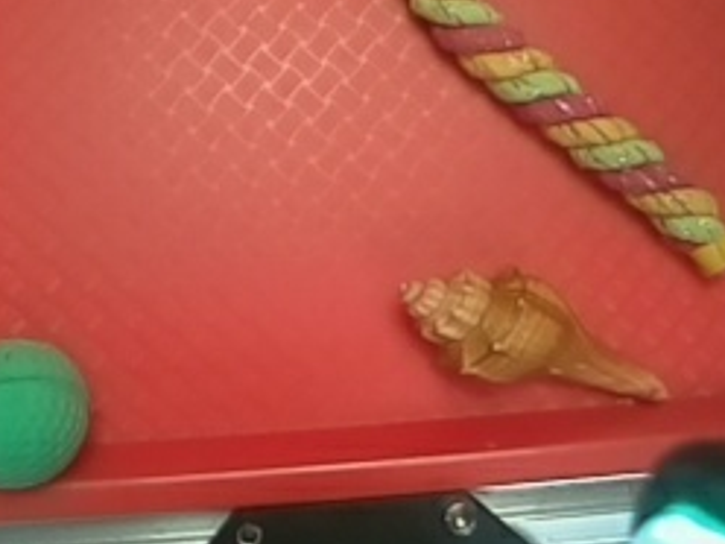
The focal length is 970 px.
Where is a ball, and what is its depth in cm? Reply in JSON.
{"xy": [16, 413], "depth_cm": 23.9}
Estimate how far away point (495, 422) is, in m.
0.266
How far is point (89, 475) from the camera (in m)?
0.260
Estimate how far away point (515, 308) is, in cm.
25.2
